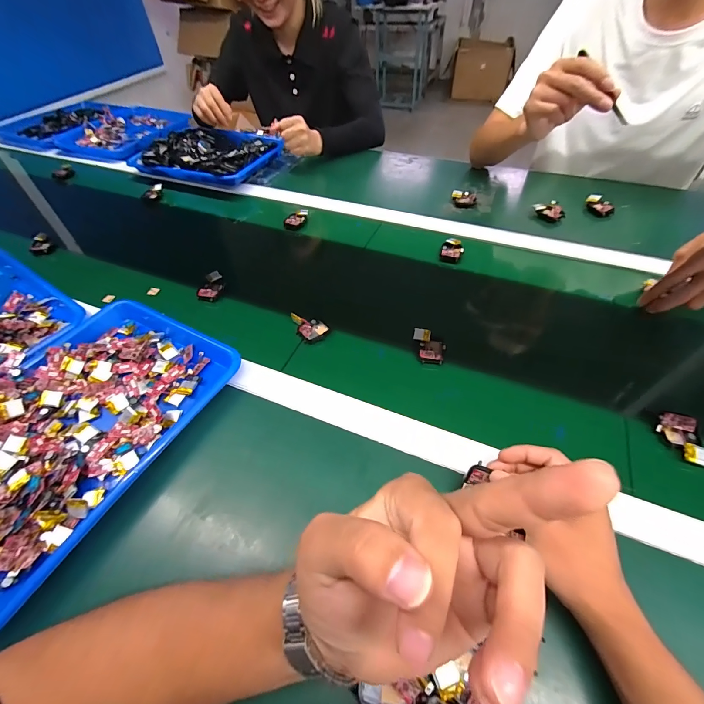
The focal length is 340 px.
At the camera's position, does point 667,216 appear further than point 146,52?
No

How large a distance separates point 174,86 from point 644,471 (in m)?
2.280

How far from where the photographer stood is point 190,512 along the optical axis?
343 mm

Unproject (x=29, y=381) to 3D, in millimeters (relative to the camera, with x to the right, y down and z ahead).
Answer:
(-387, 36, 407)

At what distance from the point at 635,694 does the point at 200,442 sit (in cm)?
41.4

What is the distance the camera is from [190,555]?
0.316 meters

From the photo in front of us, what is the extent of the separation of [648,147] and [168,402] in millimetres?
956

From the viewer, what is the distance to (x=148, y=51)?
1.613m

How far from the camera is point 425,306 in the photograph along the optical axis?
0.858 metres

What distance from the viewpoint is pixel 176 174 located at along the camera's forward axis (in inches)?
29.21

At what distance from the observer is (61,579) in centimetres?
30.8

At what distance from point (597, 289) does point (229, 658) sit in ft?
3.411

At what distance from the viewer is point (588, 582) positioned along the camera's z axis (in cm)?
24.8

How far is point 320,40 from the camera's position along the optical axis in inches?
32.96

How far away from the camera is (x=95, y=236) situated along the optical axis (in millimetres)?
1244

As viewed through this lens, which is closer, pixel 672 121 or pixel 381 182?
pixel 672 121

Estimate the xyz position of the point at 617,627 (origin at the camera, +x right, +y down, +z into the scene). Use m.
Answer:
(0.185, 0.192, 0.236)

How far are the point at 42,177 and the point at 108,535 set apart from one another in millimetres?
1241

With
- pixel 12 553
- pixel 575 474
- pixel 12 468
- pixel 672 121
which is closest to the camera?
pixel 575 474

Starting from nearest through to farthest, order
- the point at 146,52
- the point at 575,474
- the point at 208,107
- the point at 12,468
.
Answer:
the point at 575,474, the point at 12,468, the point at 208,107, the point at 146,52

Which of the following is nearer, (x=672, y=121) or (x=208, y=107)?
(x=672, y=121)

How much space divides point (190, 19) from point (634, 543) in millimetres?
2448

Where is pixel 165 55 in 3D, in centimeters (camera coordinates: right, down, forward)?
(-91.1, -144.9, 165.4)
